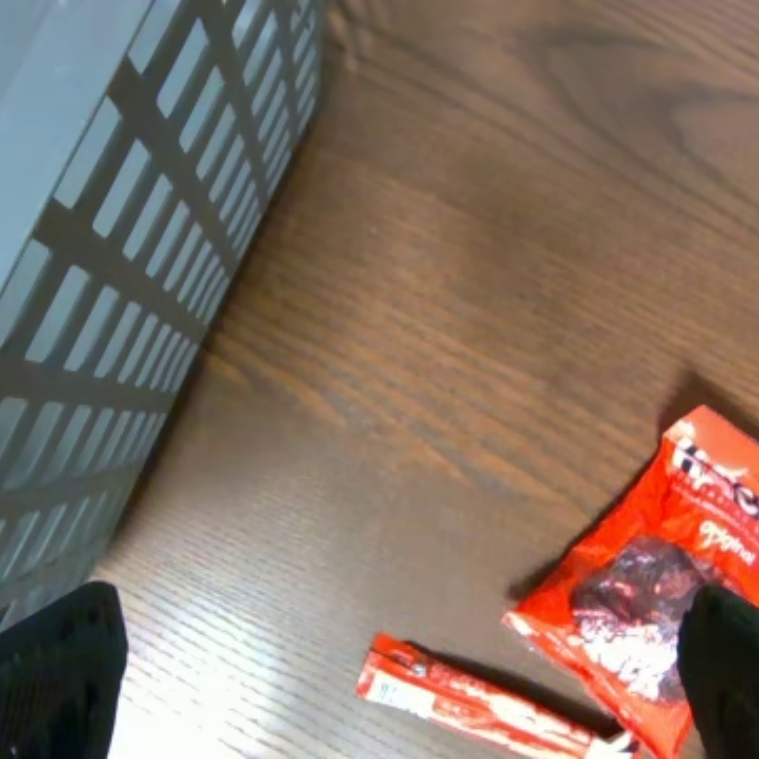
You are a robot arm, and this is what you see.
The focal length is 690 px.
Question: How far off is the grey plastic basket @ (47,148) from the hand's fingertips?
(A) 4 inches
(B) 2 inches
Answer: A

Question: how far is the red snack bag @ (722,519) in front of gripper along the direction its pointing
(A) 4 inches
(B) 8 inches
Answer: B

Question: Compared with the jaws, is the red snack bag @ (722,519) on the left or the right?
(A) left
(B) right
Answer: B

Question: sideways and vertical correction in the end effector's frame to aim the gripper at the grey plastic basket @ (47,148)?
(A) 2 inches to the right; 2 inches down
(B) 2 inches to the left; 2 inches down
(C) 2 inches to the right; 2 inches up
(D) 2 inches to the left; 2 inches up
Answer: D

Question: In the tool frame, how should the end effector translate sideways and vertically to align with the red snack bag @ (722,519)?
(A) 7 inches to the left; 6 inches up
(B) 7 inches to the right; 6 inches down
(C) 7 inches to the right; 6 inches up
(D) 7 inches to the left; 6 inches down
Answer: B

